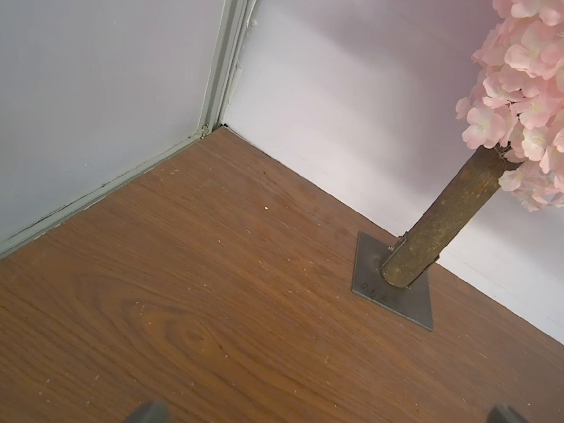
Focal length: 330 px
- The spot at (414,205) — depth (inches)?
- 24.9 inches
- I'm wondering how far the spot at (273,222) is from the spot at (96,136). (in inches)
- 10.3 inches
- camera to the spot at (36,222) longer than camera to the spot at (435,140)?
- no
